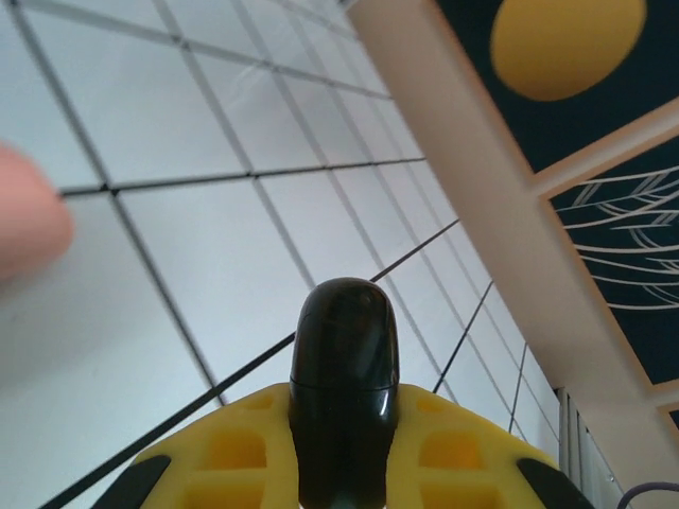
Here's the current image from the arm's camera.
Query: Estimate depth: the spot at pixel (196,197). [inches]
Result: 9 inches
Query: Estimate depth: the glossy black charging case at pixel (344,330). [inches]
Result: 3 inches
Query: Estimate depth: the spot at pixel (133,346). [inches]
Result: 6 inches
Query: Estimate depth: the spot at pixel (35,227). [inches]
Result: 5 inches
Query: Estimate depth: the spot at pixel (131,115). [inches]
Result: 8 inches
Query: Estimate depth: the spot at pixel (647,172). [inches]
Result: 22 inches
